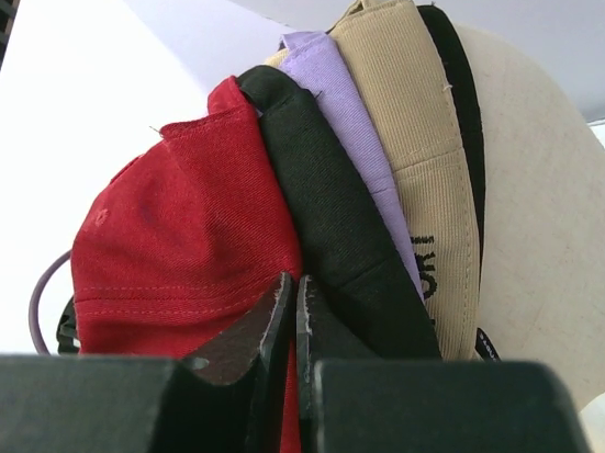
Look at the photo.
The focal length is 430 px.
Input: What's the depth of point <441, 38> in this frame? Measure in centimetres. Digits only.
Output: 16.1
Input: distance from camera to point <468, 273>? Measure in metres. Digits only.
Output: 0.148
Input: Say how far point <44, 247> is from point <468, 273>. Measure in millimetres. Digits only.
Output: 843
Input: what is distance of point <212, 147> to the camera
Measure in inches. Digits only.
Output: 6.4
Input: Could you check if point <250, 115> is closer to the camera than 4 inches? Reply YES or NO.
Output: NO.
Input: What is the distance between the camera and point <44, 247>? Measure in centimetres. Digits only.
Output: 80.0
